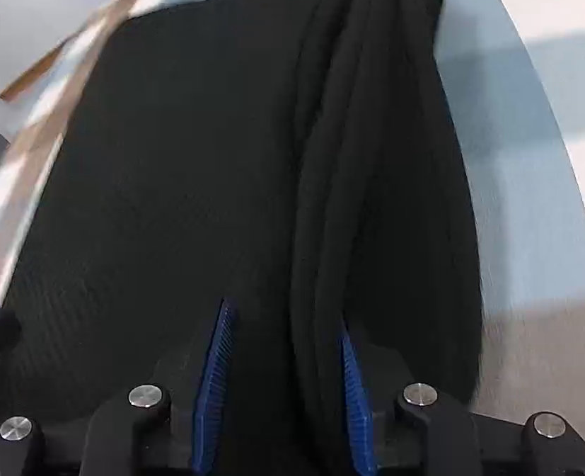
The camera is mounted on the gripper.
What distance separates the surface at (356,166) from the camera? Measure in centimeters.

15.0 cm.

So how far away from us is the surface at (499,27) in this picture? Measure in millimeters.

189 mm.

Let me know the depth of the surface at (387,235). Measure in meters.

0.146 m.

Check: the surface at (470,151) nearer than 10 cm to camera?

No.

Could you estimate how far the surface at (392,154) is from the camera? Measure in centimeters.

15.6 cm.

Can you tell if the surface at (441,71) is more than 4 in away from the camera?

Yes.

